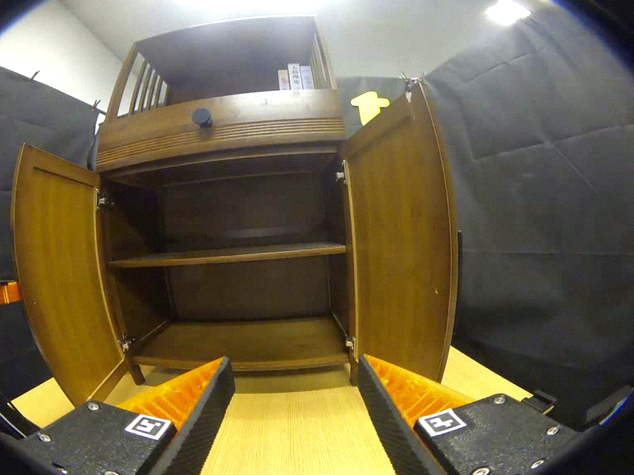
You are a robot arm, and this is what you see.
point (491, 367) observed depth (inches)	27.4
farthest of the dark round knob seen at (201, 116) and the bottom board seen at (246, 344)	bottom board
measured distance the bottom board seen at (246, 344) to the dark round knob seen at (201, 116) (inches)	24.8
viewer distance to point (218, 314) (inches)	32.6
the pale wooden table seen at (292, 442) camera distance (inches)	13.6
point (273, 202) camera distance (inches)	32.2
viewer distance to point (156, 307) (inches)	26.3
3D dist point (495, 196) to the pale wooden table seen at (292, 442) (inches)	38.1
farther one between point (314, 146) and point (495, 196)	point (495, 196)
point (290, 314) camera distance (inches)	34.2
